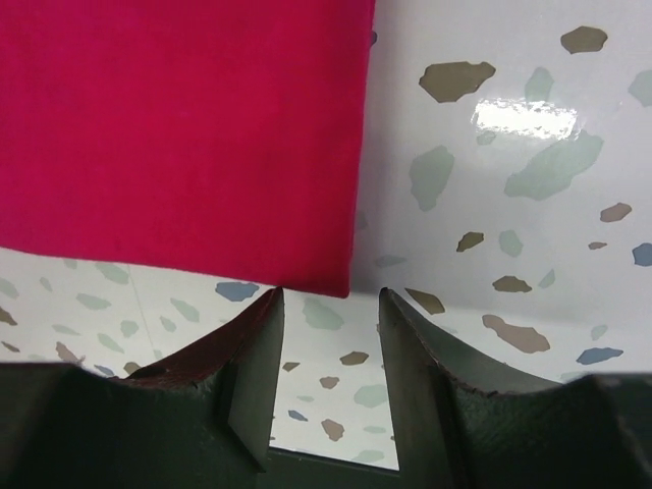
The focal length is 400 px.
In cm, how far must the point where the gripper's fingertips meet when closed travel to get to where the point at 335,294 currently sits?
0.5

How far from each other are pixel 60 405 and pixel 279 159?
10.3 centimetres

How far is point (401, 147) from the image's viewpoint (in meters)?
0.123

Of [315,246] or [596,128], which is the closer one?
[596,128]

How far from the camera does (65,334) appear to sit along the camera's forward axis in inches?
8.21

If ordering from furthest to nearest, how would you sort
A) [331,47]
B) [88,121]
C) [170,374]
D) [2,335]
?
[2,335], [88,121], [331,47], [170,374]

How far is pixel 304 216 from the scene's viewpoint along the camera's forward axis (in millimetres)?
137

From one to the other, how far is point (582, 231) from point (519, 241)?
0.063ft

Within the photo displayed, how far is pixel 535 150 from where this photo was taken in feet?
0.382

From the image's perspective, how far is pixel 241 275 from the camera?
0.509 ft

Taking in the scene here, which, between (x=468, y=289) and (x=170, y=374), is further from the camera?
(x=468, y=289)

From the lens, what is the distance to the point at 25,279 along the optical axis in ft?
0.616

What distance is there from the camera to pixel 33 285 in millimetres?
190

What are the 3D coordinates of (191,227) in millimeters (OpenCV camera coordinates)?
(-52, -8, 146)

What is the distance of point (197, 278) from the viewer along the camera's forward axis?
169mm

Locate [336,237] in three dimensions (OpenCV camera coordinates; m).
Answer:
(0.001, -0.005, 0.140)

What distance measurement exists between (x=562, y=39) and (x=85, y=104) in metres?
0.141

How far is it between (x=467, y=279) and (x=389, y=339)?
42mm

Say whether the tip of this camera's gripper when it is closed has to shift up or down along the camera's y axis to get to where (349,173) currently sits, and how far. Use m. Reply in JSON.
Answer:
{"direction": "up", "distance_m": 0.042}

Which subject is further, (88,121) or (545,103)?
(88,121)

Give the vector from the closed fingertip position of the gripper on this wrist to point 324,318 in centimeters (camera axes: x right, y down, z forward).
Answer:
(-0.3, 1.1, 2.1)

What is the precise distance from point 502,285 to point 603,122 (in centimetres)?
6.2

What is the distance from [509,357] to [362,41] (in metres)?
0.134

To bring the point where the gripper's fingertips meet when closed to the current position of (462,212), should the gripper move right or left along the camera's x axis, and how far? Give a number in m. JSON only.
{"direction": "right", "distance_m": 0.044}

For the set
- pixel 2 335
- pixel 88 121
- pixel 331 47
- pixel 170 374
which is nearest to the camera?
pixel 170 374

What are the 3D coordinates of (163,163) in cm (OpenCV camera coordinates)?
(-5.7, -2.9, 13.4)

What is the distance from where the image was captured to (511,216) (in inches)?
5.11
